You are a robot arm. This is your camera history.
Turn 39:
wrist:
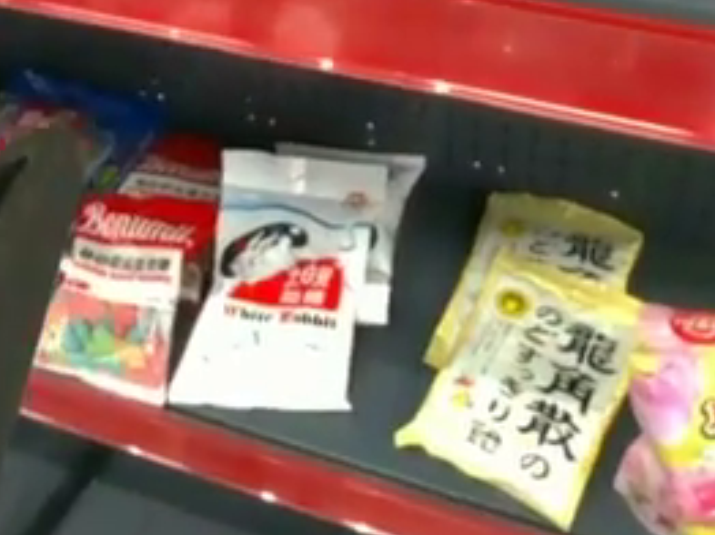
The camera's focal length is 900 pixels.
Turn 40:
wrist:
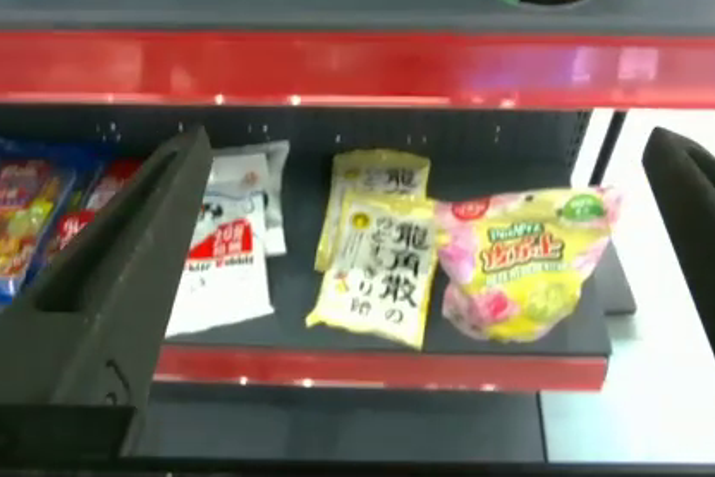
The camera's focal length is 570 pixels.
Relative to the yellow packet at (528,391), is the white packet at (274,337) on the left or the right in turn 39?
left
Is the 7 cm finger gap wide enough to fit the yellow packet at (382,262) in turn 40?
no
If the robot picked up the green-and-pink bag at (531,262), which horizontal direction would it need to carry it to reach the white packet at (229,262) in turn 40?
left
